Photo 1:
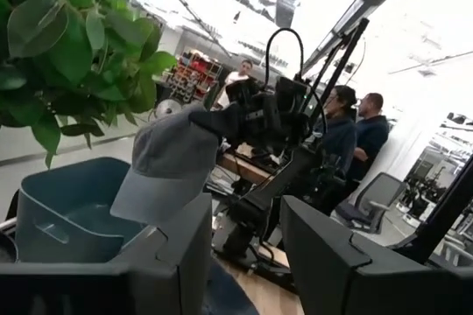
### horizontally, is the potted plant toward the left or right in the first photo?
left

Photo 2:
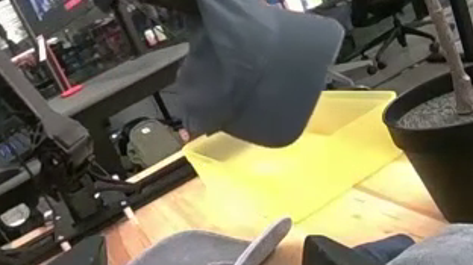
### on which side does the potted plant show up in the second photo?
right

